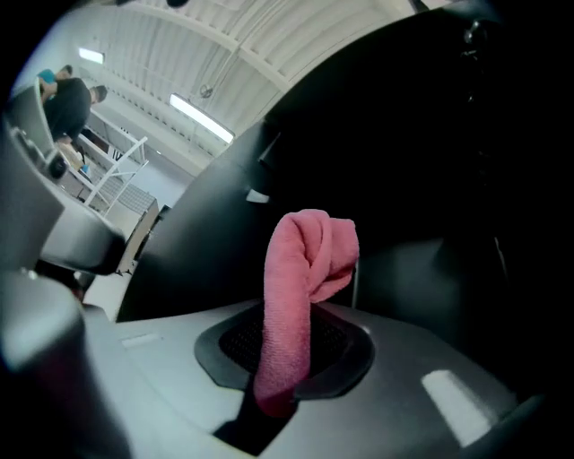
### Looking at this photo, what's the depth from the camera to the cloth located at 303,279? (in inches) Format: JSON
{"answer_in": 3.4}

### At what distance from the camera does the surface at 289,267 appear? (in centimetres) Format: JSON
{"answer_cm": 8.5}

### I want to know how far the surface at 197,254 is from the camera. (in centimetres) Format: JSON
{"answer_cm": 9.6}

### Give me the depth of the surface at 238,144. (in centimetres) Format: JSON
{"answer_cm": 14.5}

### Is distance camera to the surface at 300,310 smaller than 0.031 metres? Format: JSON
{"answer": false}

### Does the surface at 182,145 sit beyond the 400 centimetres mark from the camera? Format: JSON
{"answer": false}

